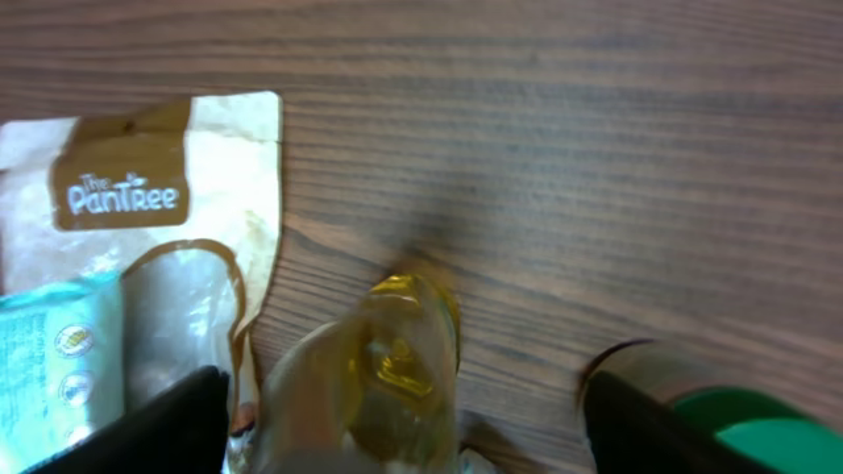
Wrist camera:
Relative to the brown-and-cream snack pouch seen at (141, 191), is the camera's pointing error a rightward one?
=> yes
Suppose another picture is butted against this photo's right edge. Is the bottle seen at (725, 416) nearer that shared border than the opposite edge?
=> yes
Which way, left or right in the image, would the brown-and-cream snack pouch seen at (141, 191) be shoved if the bottle seen at (725, 416) were pushed straight into it?
=> left
